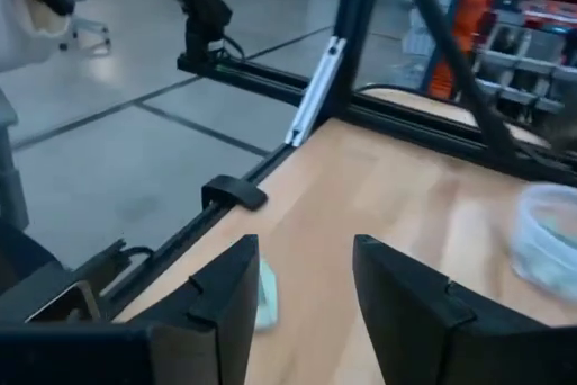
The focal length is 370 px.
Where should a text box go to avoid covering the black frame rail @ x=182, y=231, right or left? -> Right
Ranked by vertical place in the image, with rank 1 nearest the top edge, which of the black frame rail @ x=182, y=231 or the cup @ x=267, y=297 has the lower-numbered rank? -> The black frame rail
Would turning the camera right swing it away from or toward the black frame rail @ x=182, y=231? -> Away from
